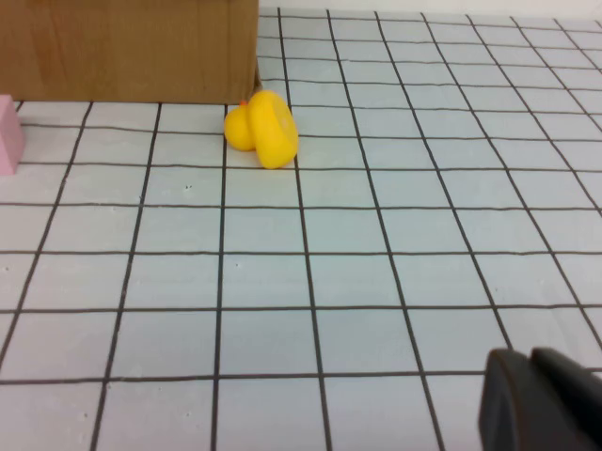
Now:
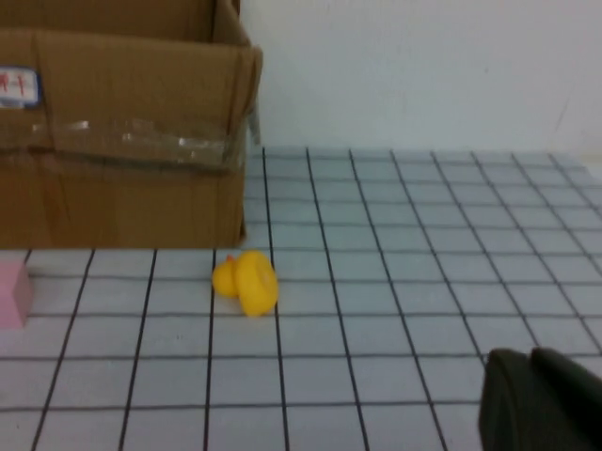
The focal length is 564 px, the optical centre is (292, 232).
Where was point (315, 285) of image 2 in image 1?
[339, 140]
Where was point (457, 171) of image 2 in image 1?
[496, 33]
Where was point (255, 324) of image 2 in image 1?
[273, 176]
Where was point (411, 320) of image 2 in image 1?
[447, 174]
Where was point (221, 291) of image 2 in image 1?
[234, 143]
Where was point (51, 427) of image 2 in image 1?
[45, 269]
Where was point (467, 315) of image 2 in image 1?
[512, 169]
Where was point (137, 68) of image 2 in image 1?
out of view
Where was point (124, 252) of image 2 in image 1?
[125, 105]
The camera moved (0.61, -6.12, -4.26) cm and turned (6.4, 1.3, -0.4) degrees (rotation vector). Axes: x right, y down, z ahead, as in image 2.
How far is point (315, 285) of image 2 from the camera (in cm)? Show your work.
Same point in image 1: (339, 140)
Lens distortion: small
Corrected for the turn = (339, 140) rotated by (-6.4, -1.3, 0.4) degrees = (326, 204)
Shift in y = 204 - 285 = -81 px
Pixels from centre = 204 - 232 = -28 px
Depth = (focal length * move down - pixels from centre * move ahead) / shift = (564 * (-6.12) - (-28) * (-4.26)) / (-81) = (-3451.68 - 119.28) / (-81) = -3570.96 / (-81) = 44.1 cm
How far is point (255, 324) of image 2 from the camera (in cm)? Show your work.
Same point in image 1: (273, 176)
Lens distortion: small
Corrected for the turn = (273, 176) rotated by (-6.4, -1.3, 0.4) degrees = (260, 239)
Shift in y = 239 - 324 = -85 px
Pixels from centre = 239 - 232 = 7 px
Depth = (focal length * move down - pixels from centre * move ahead) / shift = (564 * (-6.12) - 7 * (-4.26)) / (-85) = (-3451.68 - (-29.82)) / (-85) = -3421.86 / (-85) = 40.3 cm
